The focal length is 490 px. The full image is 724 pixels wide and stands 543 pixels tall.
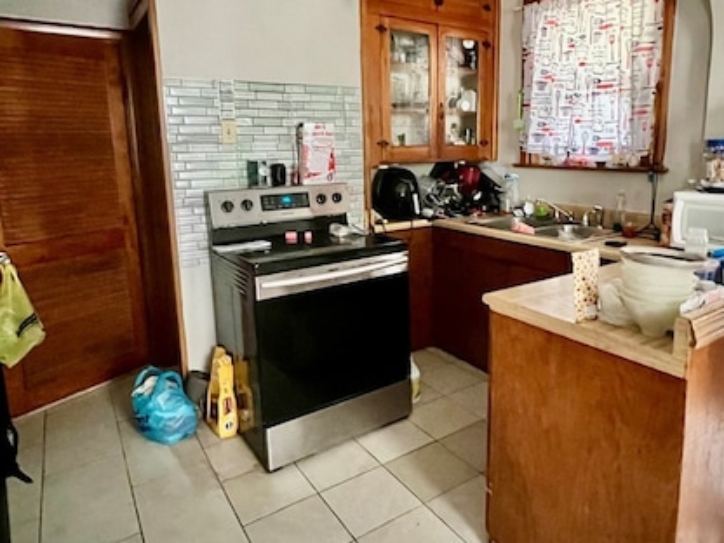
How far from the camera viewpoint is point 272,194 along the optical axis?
249 centimetres

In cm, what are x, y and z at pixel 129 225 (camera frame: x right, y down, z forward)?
(-129, -28, 290)

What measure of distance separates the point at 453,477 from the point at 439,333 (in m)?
1.18

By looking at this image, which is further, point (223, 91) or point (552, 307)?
point (223, 91)

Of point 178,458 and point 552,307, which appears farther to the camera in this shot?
point 178,458

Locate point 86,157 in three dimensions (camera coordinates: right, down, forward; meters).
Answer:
(-1.41, -0.61, 2.66)

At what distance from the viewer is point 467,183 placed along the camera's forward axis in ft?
10.4

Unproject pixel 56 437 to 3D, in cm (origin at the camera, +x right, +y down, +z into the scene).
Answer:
(-140, 75, 253)

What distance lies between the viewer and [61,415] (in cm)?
272

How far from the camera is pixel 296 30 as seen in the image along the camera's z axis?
8.03 feet

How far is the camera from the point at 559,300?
1352 millimetres

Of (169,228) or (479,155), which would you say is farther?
(479,155)

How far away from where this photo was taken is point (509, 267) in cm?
254

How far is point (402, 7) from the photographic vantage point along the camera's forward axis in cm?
277

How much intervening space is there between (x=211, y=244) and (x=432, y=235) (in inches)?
50.4

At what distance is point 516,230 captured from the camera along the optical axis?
8.25ft

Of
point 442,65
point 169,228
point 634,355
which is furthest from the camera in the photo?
point 442,65

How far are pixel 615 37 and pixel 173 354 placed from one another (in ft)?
10.2

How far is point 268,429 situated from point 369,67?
6.42ft

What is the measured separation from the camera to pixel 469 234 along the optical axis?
2742 mm

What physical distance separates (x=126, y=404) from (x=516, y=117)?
2.84 m

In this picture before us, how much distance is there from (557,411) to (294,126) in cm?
190

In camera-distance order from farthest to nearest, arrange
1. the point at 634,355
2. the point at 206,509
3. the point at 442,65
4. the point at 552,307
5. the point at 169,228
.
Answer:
the point at 442,65 > the point at 169,228 > the point at 206,509 > the point at 552,307 > the point at 634,355
